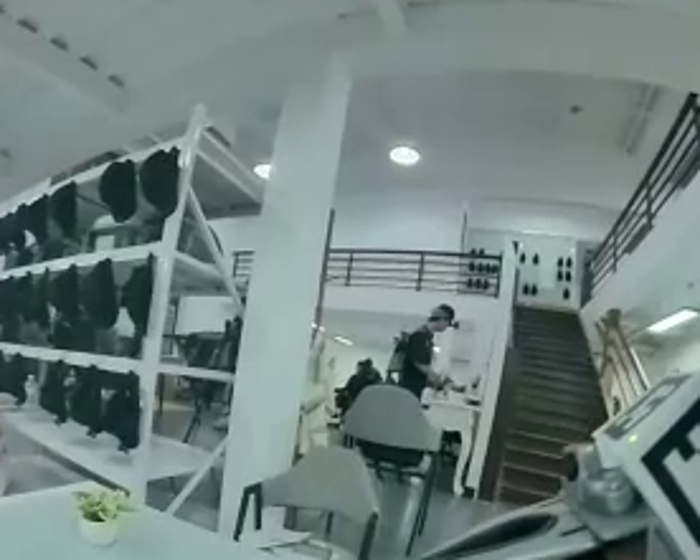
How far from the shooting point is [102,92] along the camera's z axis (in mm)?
2440

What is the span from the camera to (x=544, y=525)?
0.172 meters

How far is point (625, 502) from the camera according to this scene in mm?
144

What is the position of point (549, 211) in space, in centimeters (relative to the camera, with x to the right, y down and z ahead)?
(356.8, -138.5, 694.5)

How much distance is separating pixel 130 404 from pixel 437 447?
1.357m

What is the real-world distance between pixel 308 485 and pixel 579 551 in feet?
4.665

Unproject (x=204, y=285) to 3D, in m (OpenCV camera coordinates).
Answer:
(-0.677, 0.000, 1.753)

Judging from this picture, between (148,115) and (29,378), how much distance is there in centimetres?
196.8

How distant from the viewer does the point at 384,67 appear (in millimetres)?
2029

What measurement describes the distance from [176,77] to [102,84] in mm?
545

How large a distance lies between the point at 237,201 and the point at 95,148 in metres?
2.075

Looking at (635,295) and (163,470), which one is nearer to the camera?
(163,470)

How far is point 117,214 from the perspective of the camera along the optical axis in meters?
1.457

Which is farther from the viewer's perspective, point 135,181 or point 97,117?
point 97,117

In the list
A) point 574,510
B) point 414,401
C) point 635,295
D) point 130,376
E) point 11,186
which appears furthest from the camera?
point 635,295

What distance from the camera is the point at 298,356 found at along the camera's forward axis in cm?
170.7

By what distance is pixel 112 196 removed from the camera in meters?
1.420

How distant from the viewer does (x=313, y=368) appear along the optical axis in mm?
1924

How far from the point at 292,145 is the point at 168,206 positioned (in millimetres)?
741

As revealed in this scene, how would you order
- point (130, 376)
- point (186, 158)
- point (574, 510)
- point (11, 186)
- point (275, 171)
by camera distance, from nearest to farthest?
point (574, 510)
point (130, 376)
point (186, 158)
point (275, 171)
point (11, 186)

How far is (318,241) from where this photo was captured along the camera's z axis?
72.95 inches

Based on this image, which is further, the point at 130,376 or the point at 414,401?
the point at 414,401

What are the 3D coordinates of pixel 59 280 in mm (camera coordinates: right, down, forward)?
(-1259, -83, 1458)
